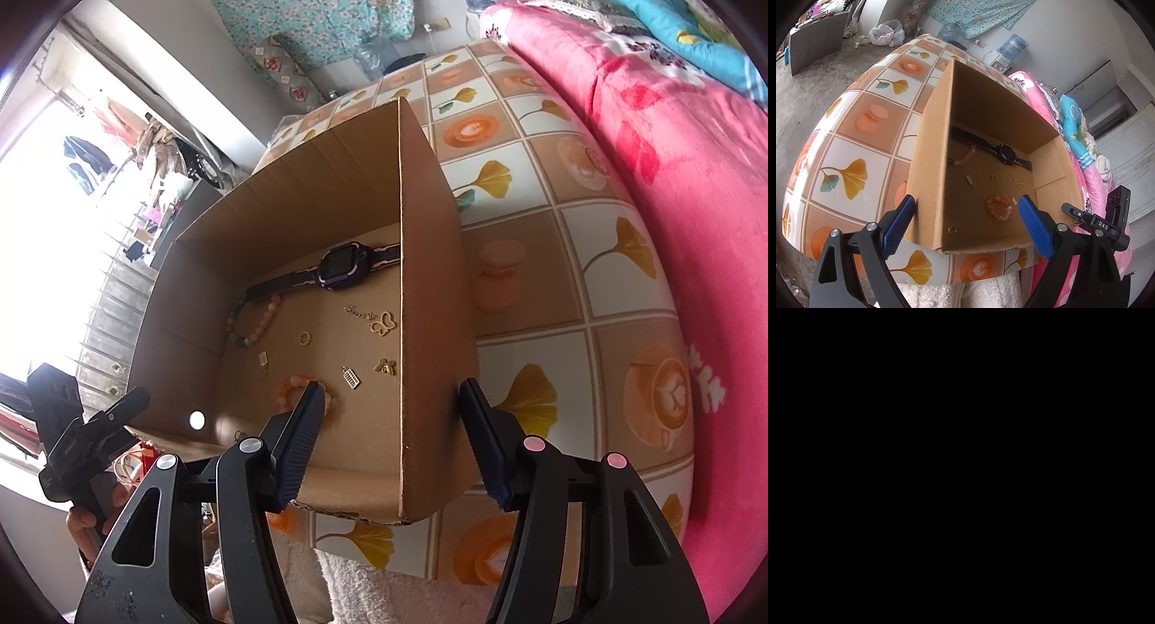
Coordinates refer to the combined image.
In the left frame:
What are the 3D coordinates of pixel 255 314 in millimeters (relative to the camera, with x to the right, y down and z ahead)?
(-152, -1, 303)

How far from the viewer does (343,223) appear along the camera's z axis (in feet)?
0.85

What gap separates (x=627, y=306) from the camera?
0.463 feet

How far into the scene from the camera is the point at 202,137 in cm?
131.4

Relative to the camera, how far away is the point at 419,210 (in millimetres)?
128

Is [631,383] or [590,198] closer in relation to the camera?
[631,383]

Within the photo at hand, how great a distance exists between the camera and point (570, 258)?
170 mm

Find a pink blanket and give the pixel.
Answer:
[672,159]

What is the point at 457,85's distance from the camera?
1.070 ft

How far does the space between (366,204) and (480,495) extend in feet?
0.77

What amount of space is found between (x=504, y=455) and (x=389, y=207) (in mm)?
217

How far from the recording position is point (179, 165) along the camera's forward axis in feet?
4.37

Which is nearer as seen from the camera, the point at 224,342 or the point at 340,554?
the point at 340,554

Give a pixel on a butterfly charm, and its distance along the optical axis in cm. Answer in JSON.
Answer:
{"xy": [383, 323], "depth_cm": 22.2}

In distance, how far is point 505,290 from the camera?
188 millimetres

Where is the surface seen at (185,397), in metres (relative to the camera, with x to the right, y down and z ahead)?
(-0.227, 0.091, 0.257)

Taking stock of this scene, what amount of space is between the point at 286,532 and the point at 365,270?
23.7 cm

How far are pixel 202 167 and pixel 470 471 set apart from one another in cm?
219.1

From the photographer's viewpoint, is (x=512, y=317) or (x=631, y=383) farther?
(x=512, y=317)
